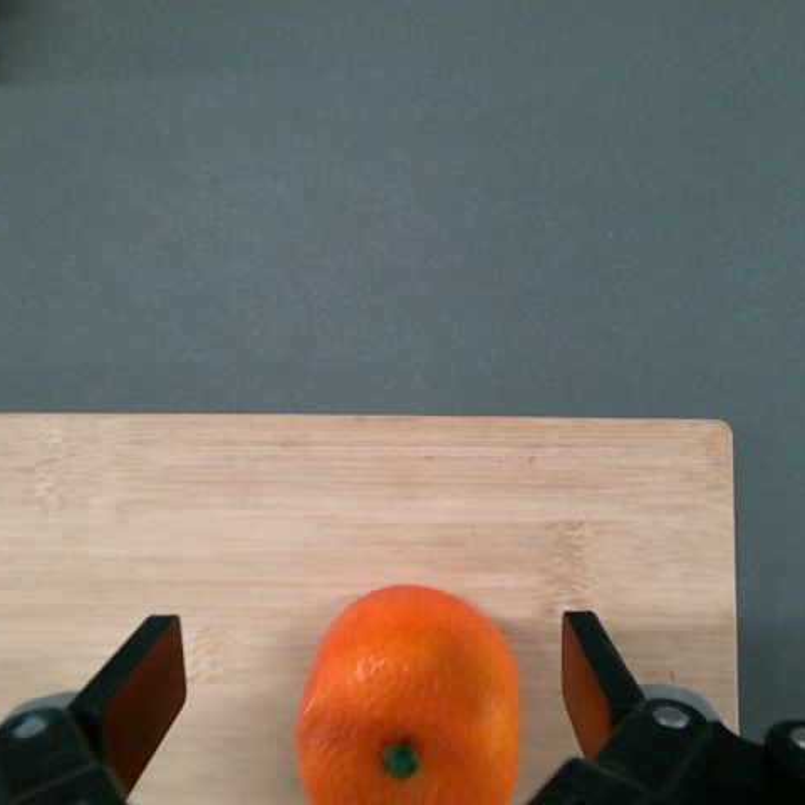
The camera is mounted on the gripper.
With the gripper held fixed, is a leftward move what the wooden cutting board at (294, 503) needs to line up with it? Nope.
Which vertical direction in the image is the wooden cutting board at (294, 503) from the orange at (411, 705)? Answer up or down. Up.
